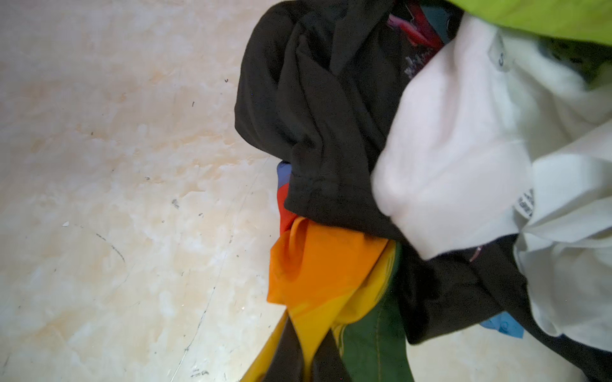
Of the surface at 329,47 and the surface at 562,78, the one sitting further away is the surface at 329,47.
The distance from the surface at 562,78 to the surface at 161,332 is 31.2 cm.
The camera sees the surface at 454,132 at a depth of 9.4 cm.
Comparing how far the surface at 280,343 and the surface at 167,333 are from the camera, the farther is the surface at 167,333.
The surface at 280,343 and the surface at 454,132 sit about 10.3 cm from each other.
